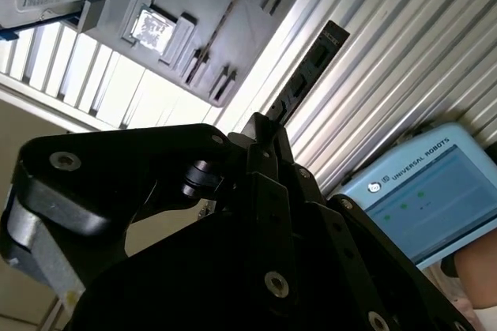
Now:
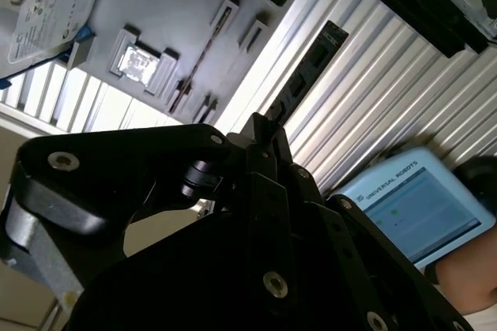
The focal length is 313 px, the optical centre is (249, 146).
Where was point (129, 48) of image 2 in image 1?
[144, 11]
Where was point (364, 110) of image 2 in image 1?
[392, 83]
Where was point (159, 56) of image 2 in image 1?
[175, 21]
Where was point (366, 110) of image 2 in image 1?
[394, 83]
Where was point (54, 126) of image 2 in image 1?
[62, 100]
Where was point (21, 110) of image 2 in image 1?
[26, 83]
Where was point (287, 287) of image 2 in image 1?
on the gripper
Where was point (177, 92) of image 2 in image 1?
[194, 61]
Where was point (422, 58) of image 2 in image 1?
[457, 25]
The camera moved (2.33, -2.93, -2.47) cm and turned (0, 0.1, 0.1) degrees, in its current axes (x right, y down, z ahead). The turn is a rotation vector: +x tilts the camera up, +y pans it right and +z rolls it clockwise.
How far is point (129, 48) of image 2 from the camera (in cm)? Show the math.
In image 1: (144, 11)
Lens distortion: small
Without the rotation = (144, 11) rotated by (0, -0.1, -0.1) degrees = (143, 11)
Parallax in y = 11 − 48 = -37 px
Pixels from centre = 11 − 146 = -135 px
Depth = (focal length × move down − pixels from centre × move ahead) / parallax = (313 × (-2.93) − (-135) × (-2.47)) / (-37) = (-917.09 − 333.45) / (-37) = -1250.54 / (-37) = 33.8 cm
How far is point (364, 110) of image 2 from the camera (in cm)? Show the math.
In image 1: (392, 83)
Lens distortion: small
Without the rotation = (392, 83) rotated by (0, -0.1, -0.1) degrees = (391, 83)
Parallax in x = 391 − 364 = 27 px
Pixels from centre = 391 − 249 = 142 px
Depth = (focal length × move right − pixels from centre × move ahead) / parallax = (313 × 2.33 − 142 × (-2.47)) / 27 = (729.29 − (-350.74)) / 27 = 1080.03 / 27 = 40.0 cm
